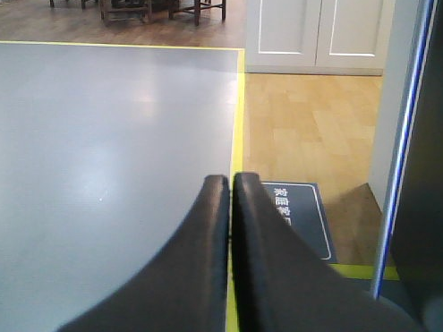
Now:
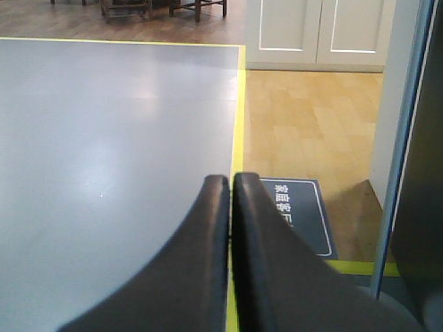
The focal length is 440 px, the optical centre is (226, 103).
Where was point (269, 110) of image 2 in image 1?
[269, 113]
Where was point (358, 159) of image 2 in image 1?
[357, 163]
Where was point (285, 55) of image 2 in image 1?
[284, 58]
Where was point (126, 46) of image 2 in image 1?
[126, 50]
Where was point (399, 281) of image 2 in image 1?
[399, 285]
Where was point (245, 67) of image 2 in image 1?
[244, 70]
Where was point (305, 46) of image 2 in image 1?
[304, 49]
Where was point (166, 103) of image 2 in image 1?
[166, 106]
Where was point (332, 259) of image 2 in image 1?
[332, 262]
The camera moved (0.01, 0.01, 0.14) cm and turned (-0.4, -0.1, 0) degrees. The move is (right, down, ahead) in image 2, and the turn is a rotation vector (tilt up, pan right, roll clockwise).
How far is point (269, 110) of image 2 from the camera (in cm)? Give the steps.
In image 1: (269, 113)
Lens distortion: small
Corrected for the turn = (269, 113) rotated by (0.4, 0.1, 0) degrees = (270, 110)
Shift in x = 270 − 269 = 1 px, too small to triangulate
Estimated depth ≈ 239.5 cm
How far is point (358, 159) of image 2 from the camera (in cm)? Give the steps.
In image 1: (357, 163)
Lens distortion: small
Corrected for the turn = (357, 163) rotated by (0.4, 0.1, 0) degrees = (358, 160)
Shift in y = 160 − 159 = 1 px, too small to triangulate
Estimated depth ≈ 192.2 cm
